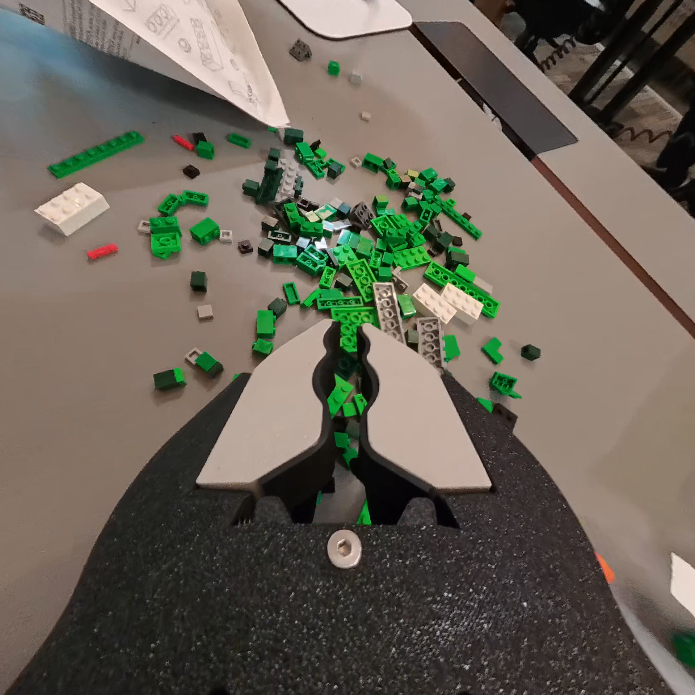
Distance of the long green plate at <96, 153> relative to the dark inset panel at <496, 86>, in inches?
Approximately 17.9 inches.
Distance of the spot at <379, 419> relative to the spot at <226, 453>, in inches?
Approximately 1.5 inches.
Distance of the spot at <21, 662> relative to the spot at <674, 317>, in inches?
Approximately 19.6 inches.
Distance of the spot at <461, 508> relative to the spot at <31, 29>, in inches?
Approximately 17.2 inches.
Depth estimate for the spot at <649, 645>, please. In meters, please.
Approximately 0.166 meters.
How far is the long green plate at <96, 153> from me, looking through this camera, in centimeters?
Approximately 20.2 centimeters.
